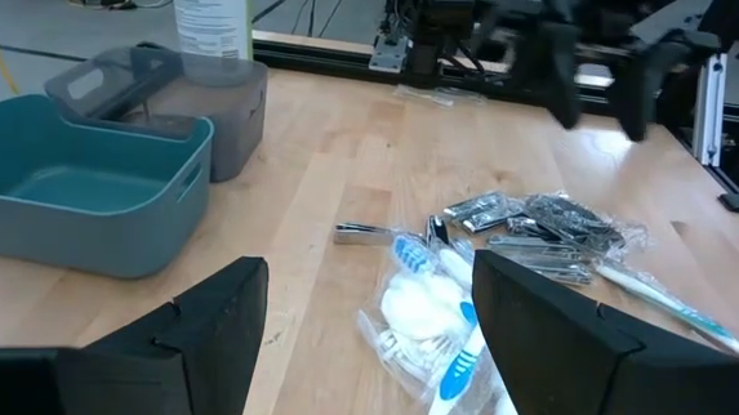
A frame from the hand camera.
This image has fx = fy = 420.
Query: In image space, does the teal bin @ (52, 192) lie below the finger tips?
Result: no
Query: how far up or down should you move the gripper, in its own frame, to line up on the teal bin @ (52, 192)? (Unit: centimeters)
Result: down 7.9 cm
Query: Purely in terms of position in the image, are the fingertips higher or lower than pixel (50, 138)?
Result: lower
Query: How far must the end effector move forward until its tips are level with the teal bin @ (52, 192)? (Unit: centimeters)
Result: about 26.8 cm
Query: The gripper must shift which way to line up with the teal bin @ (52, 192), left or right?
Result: left
